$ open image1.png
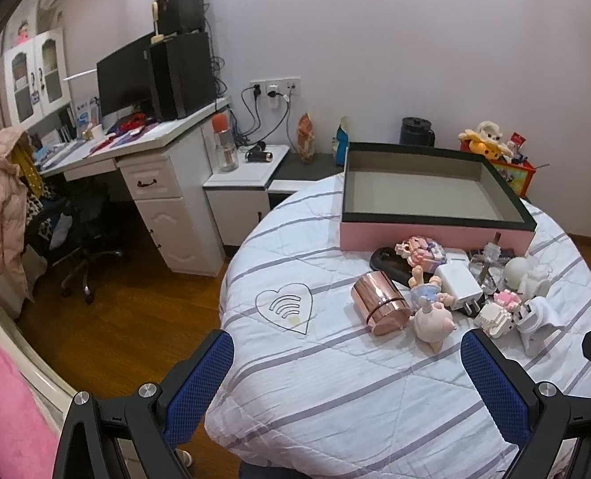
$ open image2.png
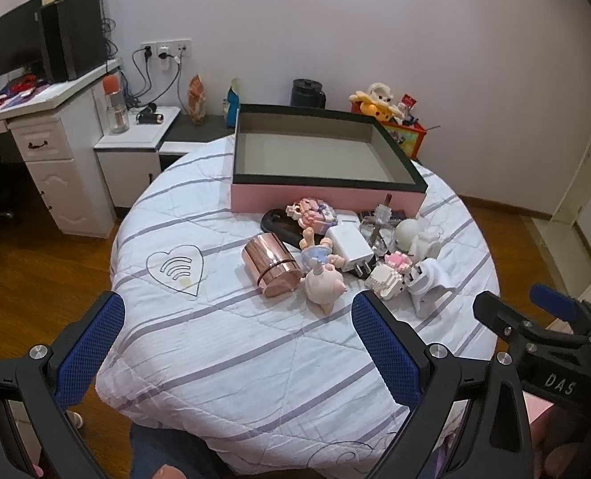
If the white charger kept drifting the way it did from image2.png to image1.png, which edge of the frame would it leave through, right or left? Right
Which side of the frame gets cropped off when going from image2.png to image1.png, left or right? Right
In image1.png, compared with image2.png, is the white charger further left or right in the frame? Right
